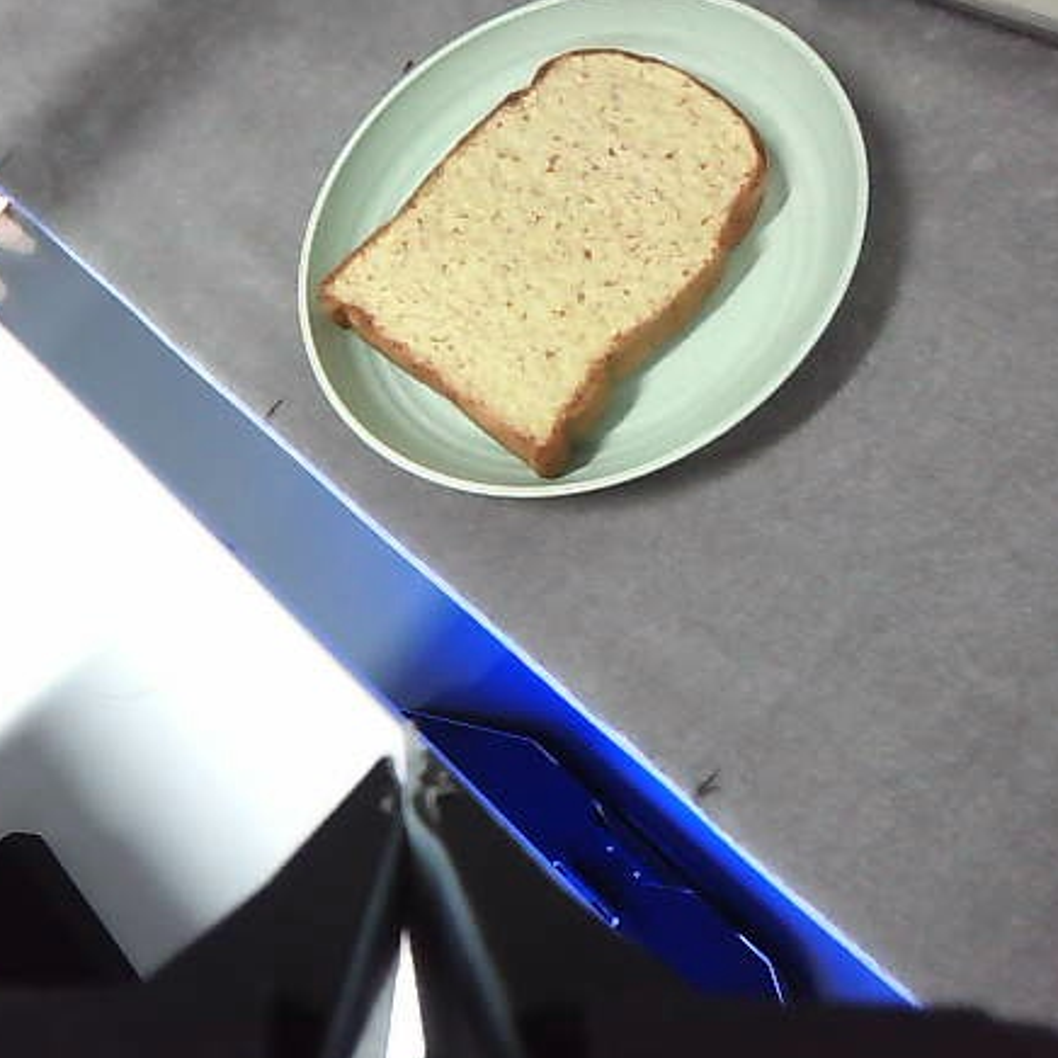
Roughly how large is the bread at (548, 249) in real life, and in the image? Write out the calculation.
Actual size ≈ 14.1 cm
Edge pixels: (433, 387), (692, 79)
Apparent size = √((692 - 433)² + (387 - 79)²) = 402 px
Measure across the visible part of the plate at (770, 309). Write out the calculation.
Actual size ≈ 19.9 cm
Edge pixels: (316, 373), (850, 106)
Apparent size = √((850 - 316)² + (373 - 106)²) = 597 px
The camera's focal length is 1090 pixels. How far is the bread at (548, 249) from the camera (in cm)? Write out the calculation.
Depth = focal length · actual size / apparent size = 1090 · 14.1 / 402 = 38.2 cm
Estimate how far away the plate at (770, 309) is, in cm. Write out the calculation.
Depth = focal length · actual size / apparent size = 1090 · 19.9 / 597 = 36.3 cm
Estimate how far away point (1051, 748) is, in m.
0.302
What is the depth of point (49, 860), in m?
0.410
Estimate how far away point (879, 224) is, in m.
0.365
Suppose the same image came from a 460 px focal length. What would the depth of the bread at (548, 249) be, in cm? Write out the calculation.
Depth = focal length · actual size / apparent size = 460 · 14.1 / 402 = 16.1 cm
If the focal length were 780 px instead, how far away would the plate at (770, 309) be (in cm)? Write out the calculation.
Depth = focal length · actual size / apparent size = 780 · 19.9 / 597 = 26.0 cm
